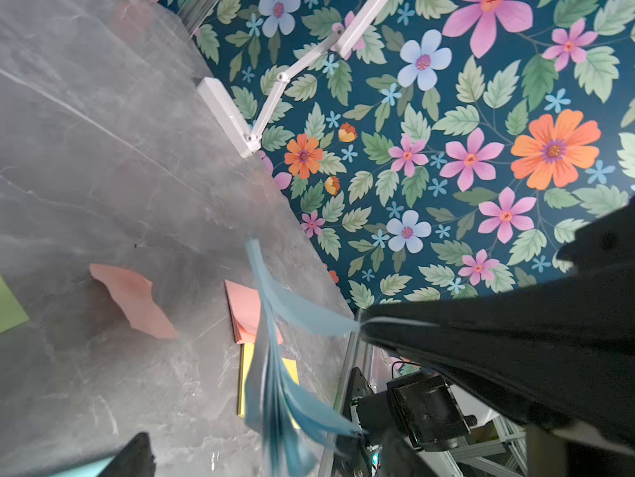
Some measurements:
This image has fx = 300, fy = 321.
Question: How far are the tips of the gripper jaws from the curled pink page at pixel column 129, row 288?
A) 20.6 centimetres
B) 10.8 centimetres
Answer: A) 20.6 centimetres

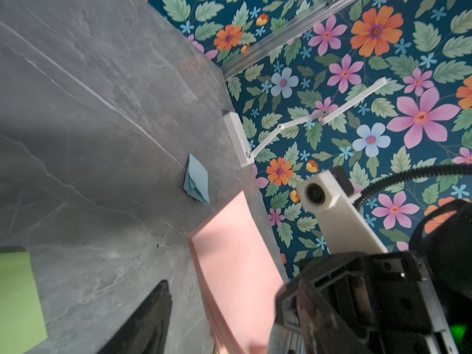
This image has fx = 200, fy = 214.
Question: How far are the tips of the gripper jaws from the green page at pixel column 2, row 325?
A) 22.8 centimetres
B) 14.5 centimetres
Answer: B) 14.5 centimetres

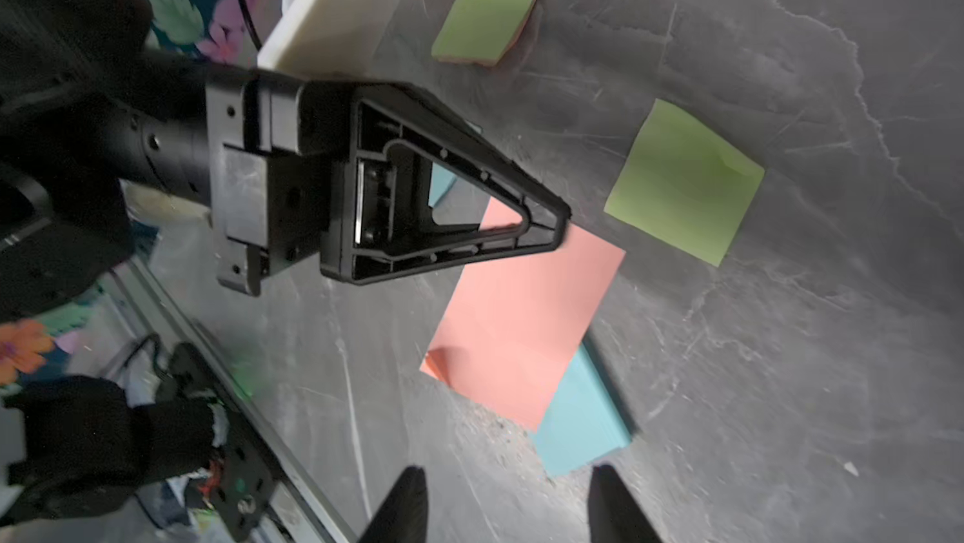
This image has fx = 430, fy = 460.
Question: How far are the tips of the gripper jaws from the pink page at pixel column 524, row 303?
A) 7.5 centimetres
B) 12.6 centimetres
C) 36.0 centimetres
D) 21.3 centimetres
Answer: A) 7.5 centimetres

